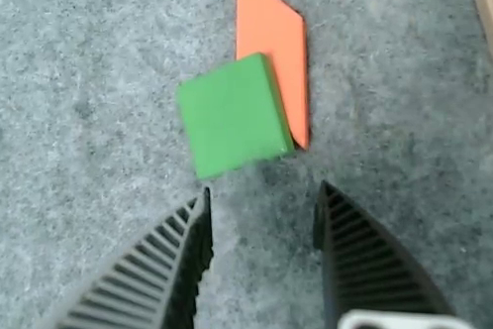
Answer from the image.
Query: Which of the orange parallelogram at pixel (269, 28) or the green square leaves more empty space between itself and the bottom of the image? Return JSON.
Result: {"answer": "the orange parallelogram"}
Query: Would a line sliding down from the top of the photo reach the green square before the orange parallelogram? Return JSON.
Result: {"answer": "no"}
